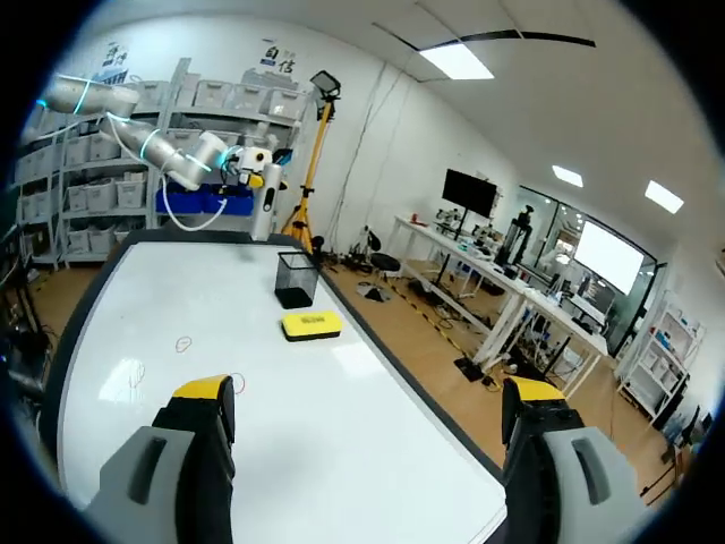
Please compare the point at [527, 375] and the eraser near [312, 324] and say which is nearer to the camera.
the eraser near [312, 324]
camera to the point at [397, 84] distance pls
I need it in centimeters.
about 223.9 cm
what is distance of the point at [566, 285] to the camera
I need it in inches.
about 78.2 in
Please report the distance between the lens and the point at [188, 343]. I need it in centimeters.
about 29.5 cm
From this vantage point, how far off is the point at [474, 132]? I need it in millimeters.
about 3238 mm
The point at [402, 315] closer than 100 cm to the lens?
no
